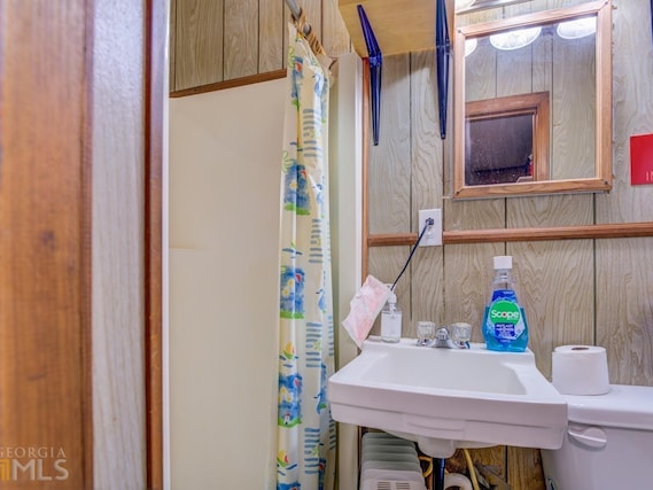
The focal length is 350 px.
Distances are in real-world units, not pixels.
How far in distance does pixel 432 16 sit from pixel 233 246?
0.99 m

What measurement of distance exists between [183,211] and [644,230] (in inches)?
59.1

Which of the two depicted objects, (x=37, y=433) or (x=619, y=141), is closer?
(x=37, y=433)

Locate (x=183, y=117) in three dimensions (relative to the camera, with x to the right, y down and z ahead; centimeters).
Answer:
(-58, -52, 144)

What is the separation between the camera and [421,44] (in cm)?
109

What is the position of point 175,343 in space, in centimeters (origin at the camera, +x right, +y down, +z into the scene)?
(-59, 38, 139)

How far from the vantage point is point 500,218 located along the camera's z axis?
40.1 inches

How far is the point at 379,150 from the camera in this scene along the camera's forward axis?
1171 millimetres

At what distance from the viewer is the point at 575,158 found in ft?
3.12

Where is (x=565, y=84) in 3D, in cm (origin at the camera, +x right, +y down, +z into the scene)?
(69, -46, 97)

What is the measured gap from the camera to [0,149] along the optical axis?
0.24m

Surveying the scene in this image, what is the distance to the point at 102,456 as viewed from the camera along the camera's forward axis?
31 cm

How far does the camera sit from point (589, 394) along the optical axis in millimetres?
798

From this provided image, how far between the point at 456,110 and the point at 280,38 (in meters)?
0.71

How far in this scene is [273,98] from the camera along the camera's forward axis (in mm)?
1290

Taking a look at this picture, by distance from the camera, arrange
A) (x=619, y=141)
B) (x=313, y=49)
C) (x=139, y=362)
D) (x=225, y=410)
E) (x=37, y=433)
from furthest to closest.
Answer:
(x=225, y=410) > (x=313, y=49) > (x=619, y=141) > (x=139, y=362) > (x=37, y=433)

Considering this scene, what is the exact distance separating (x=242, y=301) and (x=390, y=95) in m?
0.89

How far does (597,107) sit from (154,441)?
1234 mm

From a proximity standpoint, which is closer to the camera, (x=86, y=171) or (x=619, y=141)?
(x=86, y=171)

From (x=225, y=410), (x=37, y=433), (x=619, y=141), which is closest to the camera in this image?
(x=37, y=433)

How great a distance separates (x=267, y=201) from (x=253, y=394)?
70 centimetres

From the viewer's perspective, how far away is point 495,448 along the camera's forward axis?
971 mm

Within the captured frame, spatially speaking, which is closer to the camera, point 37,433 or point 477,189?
point 37,433
